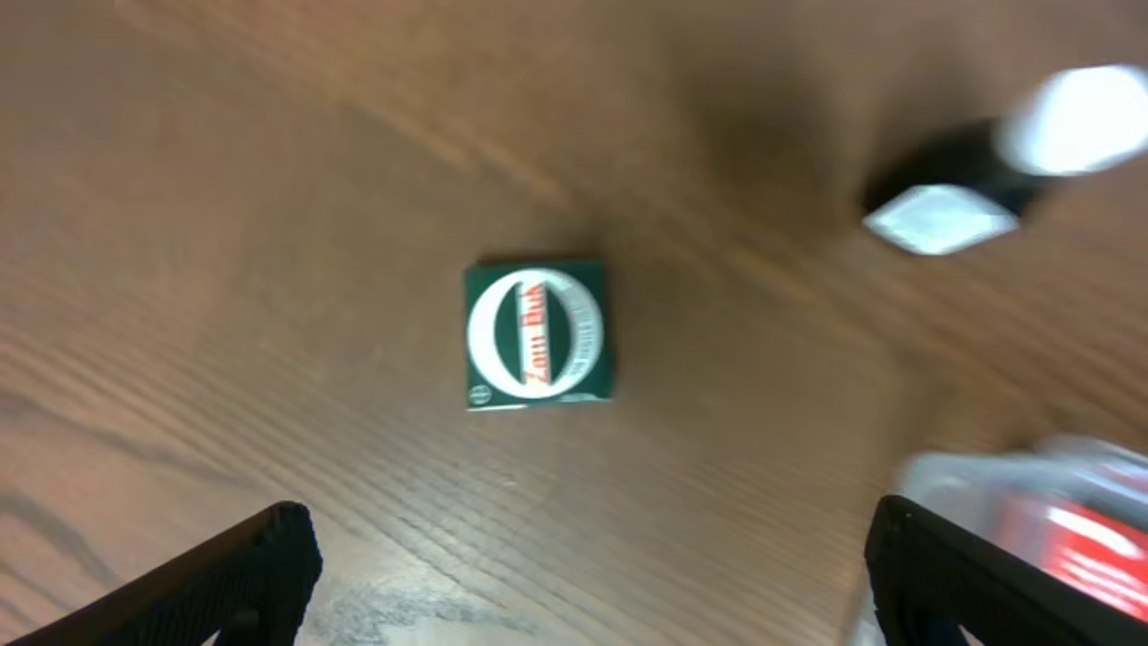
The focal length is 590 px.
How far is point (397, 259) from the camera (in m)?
0.284
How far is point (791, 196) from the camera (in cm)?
29.3
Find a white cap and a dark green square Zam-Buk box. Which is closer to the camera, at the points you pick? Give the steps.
White cap: at (1078, 131), depth ≈ 18.4 cm
Dark green square Zam-Buk box: at (540, 352), depth ≈ 25.4 cm
Compare the depths: 18.4 < 25.4
Closer to the camera: white cap
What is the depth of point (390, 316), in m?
0.280
